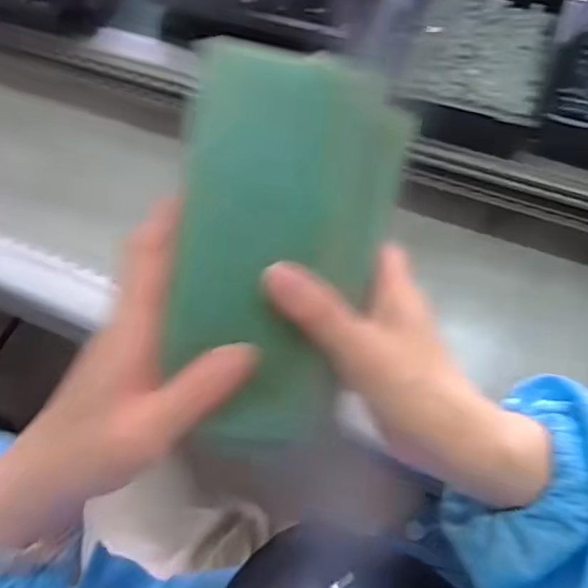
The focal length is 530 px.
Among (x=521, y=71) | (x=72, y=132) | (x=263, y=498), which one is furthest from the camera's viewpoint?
(x=72, y=132)

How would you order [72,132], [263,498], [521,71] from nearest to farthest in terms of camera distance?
[521,71], [263,498], [72,132]

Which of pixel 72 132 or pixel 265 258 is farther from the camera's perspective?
pixel 72 132

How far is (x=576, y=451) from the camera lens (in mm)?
235

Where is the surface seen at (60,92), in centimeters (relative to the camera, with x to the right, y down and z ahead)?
(-33.1, -28.7, 73.8)

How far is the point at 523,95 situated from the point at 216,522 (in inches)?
22.37

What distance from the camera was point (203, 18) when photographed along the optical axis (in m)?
0.550

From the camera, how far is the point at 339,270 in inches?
10.68

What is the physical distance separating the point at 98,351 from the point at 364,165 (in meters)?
0.163

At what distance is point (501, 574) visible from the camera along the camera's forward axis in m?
0.243

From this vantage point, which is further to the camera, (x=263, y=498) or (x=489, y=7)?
(x=263, y=498)

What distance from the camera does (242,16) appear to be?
54.6cm

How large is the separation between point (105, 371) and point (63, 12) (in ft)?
1.790

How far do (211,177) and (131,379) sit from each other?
0.098 metres

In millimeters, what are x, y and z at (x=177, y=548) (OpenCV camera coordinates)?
(-123, 267, 565)

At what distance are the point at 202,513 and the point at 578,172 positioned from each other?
545 millimetres

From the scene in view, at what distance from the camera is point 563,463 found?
0.777 ft

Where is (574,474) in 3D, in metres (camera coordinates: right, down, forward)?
(0.122, 0.078, 0.232)

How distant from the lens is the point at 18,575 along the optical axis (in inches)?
9.87

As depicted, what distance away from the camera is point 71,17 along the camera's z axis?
609 mm

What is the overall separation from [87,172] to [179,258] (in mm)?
641

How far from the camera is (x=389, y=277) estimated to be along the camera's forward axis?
285 millimetres
